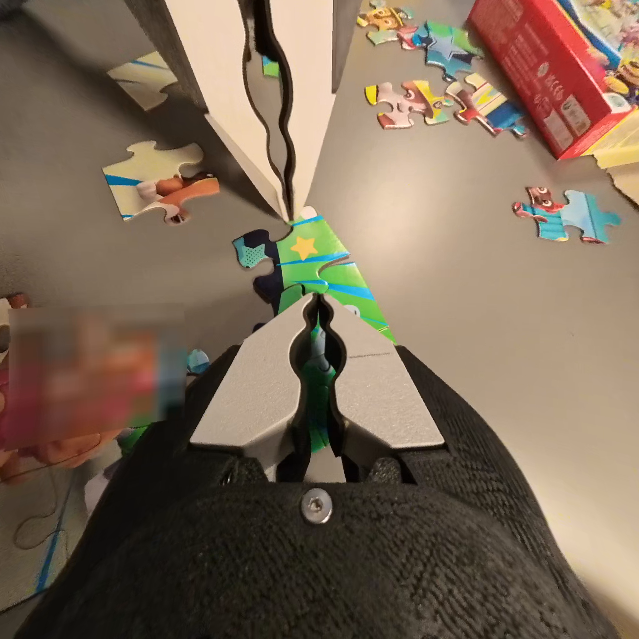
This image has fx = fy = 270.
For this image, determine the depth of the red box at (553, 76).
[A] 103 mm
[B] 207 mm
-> [B]
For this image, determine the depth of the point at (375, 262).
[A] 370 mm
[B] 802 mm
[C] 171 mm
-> [C]
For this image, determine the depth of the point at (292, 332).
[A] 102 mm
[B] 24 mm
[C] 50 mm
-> [A]
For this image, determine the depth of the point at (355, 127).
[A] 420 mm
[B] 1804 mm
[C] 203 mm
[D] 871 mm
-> [C]
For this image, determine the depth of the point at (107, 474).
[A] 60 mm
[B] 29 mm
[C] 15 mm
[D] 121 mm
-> [D]
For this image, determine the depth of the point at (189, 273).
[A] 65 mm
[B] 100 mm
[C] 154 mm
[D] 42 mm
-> [C]
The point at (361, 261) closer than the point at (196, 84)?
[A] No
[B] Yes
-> [A]
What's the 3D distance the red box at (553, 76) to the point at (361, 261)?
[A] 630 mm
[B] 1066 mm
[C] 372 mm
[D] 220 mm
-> [D]
